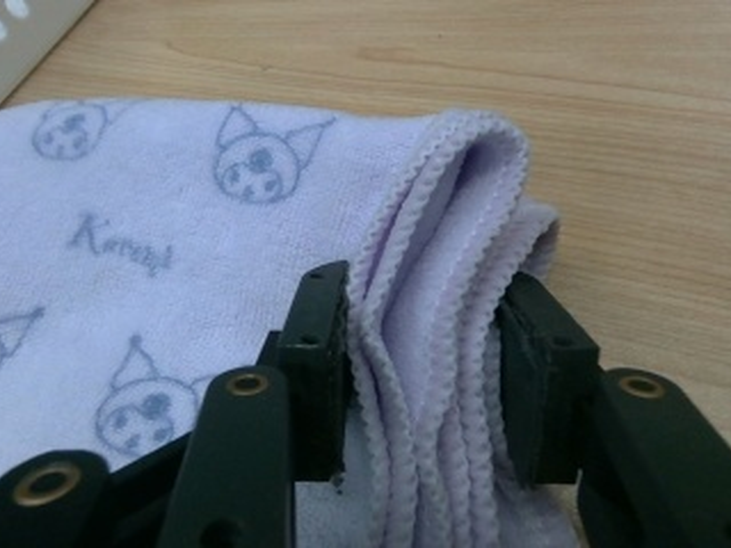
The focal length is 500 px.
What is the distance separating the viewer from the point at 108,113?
0.124 meters

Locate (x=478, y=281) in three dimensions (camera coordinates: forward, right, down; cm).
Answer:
(8.3, 1.9, 0.1)

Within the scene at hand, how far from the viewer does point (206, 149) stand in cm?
11.5

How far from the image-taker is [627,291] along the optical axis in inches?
4.39

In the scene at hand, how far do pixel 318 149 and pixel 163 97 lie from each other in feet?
0.430

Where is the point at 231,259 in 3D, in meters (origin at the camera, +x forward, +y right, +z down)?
(0.091, -0.024, -0.003)

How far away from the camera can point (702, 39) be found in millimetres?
145

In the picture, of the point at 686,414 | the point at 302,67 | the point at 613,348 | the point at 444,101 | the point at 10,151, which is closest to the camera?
the point at 686,414

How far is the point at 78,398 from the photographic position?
0.280ft

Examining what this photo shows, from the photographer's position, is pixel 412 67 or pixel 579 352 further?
pixel 412 67

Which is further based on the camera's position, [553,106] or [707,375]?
[553,106]

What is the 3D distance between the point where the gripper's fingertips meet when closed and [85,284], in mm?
75

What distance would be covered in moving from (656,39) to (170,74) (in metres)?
0.174

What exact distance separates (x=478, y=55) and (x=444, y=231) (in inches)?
4.12

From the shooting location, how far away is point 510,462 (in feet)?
0.258

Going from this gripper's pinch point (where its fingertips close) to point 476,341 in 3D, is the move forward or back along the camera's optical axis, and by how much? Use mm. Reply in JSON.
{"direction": "back", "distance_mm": 32}

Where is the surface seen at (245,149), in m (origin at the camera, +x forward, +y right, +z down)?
(0.113, -0.027, -0.028)

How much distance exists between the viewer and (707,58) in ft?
0.462

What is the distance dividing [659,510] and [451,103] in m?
0.131

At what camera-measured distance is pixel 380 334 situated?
0.262ft

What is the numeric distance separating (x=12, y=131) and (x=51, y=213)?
30 mm

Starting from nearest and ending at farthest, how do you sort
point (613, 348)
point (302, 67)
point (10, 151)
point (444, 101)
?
point (613, 348), point (10, 151), point (444, 101), point (302, 67)

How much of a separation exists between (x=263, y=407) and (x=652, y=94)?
0.139 meters

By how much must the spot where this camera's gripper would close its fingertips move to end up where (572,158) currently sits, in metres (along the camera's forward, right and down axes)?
(0.021, 0.045, -0.038)

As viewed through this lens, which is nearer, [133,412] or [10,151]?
[133,412]

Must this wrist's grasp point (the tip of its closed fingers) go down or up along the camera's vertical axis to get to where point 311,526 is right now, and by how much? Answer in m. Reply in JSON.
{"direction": "down", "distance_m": 0.030}

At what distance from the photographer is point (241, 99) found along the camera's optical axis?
0.179 metres
